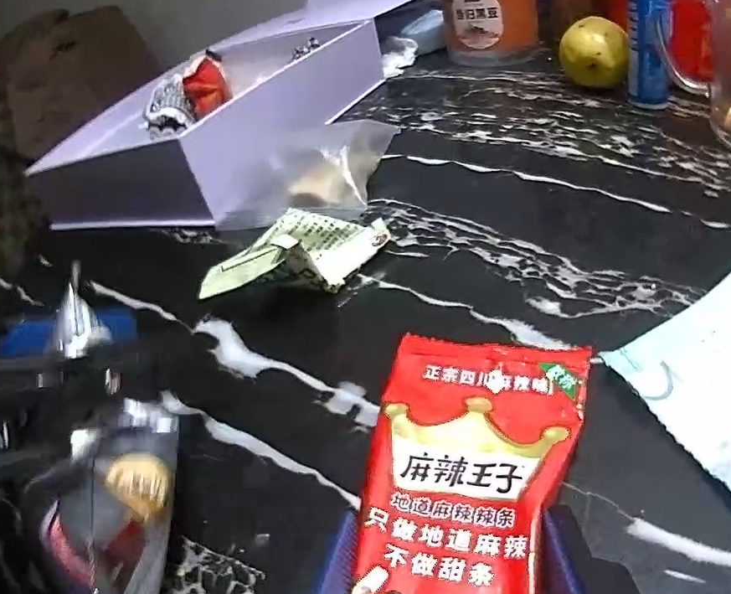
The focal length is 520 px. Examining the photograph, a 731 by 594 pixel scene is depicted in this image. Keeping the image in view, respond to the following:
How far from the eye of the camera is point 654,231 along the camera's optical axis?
19.6 cm

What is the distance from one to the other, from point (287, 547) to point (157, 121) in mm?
359

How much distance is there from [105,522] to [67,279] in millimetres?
244

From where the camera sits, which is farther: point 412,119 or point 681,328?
point 412,119

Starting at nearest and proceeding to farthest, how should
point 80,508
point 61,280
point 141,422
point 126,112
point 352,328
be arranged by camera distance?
1. point 80,508
2. point 141,422
3. point 352,328
4. point 61,280
5. point 126,112

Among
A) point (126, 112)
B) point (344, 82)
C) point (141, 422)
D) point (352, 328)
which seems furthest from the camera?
point (126, 112)

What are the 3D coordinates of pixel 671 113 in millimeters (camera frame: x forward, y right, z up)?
(284, 194, 131)

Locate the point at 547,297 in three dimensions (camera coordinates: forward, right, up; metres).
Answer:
(0.181, 0.066, 0.001)

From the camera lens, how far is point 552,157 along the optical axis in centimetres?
26.0

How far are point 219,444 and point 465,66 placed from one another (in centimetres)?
37.7

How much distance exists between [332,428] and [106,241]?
25.3 centimetres

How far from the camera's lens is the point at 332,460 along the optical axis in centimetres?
15.2

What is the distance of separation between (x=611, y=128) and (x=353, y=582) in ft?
0.935

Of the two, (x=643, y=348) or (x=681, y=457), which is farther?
(x=643, y=348)

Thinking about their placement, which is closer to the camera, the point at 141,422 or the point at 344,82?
the point at 141,422

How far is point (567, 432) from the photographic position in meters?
0.124

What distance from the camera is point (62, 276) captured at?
0.315 metres

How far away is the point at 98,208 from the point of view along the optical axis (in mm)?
341

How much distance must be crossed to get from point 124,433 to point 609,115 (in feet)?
1.032

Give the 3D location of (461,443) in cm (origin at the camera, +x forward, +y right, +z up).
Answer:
(12.9, 2.5, -3.8)

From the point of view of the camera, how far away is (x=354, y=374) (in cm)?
17.6

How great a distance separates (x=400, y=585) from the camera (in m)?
0.103

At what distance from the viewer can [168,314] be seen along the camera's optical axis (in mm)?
236
